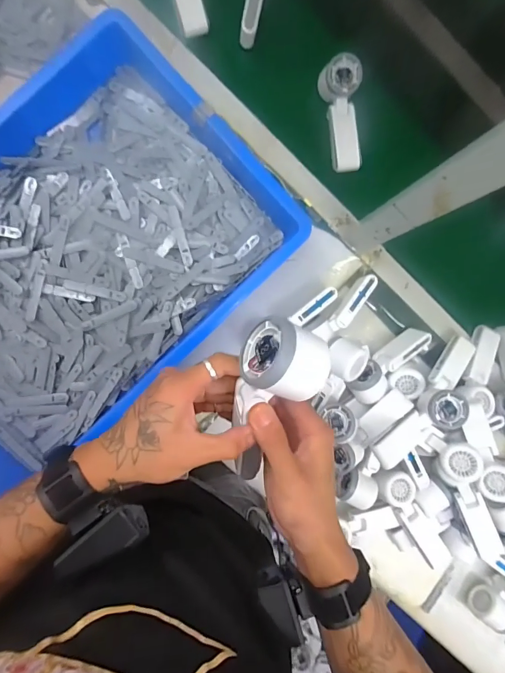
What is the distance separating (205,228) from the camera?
0.585 m

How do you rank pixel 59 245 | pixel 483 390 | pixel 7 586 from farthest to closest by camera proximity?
pixel 483 390 → pixel 59 245 → pixel 7 586

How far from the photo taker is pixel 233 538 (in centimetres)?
41.8

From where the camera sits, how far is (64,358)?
57.7 cm

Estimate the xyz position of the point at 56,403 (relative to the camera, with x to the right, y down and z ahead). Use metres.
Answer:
(-0.307, 0.105, 0.588)

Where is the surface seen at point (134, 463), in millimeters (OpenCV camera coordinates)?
(-93, 100, 297)

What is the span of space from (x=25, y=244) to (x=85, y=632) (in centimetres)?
49.1

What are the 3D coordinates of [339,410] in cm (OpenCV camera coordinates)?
(13.0, 11.1, 56.9)

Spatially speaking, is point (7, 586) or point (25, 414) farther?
point (25, 414)

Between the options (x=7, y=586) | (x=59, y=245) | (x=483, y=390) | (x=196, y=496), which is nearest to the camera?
(x=7, y=586)

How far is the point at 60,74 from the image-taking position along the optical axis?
0.510 meters

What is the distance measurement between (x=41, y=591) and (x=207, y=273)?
0.432m

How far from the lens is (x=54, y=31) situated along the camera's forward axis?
1.883 ft

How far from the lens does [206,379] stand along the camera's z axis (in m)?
0.309

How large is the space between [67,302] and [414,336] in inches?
21.88

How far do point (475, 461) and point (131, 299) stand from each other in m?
0.565

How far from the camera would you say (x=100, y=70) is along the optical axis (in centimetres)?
55.5

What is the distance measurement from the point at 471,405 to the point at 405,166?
0.452 m

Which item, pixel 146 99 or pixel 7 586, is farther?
pixel 146 99

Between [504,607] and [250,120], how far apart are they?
37.04 inches

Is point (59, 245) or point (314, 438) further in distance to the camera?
point (59, 245)

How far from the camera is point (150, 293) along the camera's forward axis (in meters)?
0.574

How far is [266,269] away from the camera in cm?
55.4
